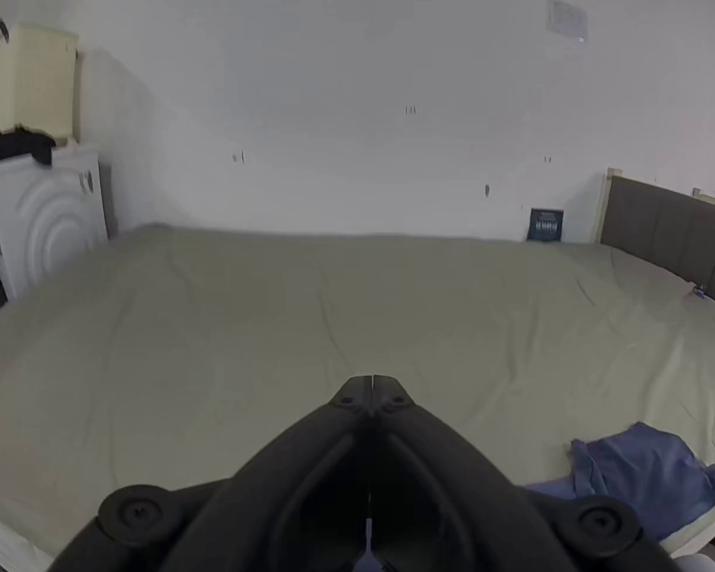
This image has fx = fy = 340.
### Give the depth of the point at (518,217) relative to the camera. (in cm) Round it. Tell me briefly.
About 127 cm from the camera.

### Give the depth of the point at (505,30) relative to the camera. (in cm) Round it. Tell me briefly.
About 94 cm from the camera.

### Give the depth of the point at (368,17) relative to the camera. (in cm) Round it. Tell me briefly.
About 93 cm from the camera.

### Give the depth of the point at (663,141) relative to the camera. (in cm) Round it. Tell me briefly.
About 111 cm from the camera.

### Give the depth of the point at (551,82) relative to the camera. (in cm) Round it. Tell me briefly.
About 102 cm from the camera.

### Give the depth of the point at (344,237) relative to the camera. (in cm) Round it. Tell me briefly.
About 115 cm from the camera.

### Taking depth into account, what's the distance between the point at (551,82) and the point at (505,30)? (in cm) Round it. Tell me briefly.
roughly 29 cm

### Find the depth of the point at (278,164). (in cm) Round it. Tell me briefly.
The camera is 116 cm from the point at (278,164).

